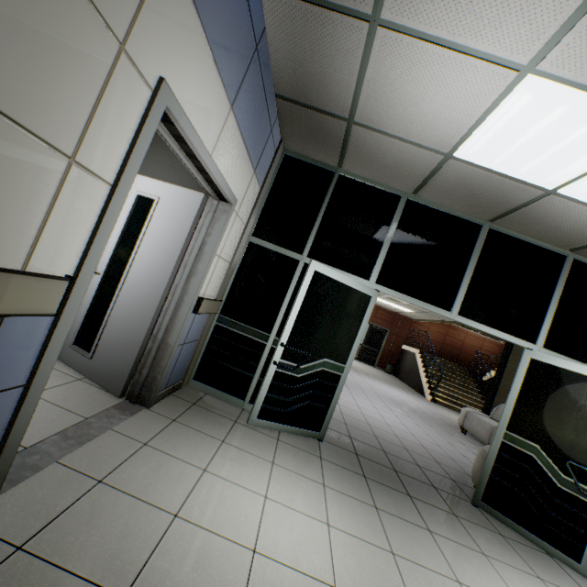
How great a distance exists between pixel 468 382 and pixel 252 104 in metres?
14.4

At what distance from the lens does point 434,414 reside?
8766mm

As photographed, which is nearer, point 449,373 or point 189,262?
point 189,262

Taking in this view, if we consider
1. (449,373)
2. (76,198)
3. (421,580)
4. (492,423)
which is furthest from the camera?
(449,373)

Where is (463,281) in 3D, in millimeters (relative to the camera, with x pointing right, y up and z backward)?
(2117, 154, -3652)

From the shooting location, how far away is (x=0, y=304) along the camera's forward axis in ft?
3.43

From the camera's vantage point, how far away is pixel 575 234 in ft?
10.6

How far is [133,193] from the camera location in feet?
10.1

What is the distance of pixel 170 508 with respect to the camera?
1.76m

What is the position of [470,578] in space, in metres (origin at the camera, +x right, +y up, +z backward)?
(1.32, -2.13, -2.19)

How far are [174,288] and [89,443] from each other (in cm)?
137

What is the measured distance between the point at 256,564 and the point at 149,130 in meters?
2.35

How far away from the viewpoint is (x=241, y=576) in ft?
4.98

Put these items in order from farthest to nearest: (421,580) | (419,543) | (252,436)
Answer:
(252,436), (419,543), (421,580)

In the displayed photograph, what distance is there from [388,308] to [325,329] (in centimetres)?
1353

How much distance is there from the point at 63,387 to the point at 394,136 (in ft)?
12.6

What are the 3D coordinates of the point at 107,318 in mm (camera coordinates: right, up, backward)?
(-1828, -248, -2889)

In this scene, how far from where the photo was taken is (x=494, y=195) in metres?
3.13

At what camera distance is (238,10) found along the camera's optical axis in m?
1.83

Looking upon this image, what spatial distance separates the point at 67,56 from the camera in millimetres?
999

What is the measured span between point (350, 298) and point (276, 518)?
7.57 ft

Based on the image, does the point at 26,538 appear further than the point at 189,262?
No

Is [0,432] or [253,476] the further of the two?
[253,476]
